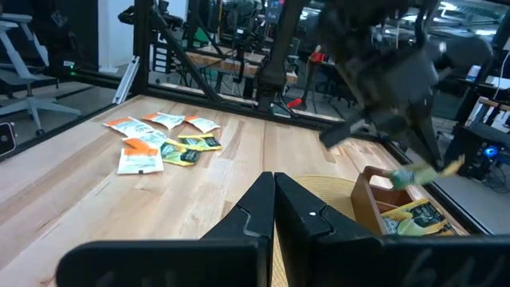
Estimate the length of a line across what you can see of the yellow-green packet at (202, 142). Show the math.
True span ≈ 7.6 cm
Endpoints: (182, 142), (218, 142)
Span in the image = 218 - 182 = 36 px
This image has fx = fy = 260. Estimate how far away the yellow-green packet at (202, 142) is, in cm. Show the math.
Depth = focal length × true span / span in the image = 260 × 7.6 / 36 = 54.9 cm
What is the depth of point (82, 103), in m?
1.952
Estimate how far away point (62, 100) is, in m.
1.933
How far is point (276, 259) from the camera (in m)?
0.298
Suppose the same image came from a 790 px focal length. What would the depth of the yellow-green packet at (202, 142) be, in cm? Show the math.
Depth = focal length × true span / span in the image = 790 × 7.6 / 36 = 166.8 cm
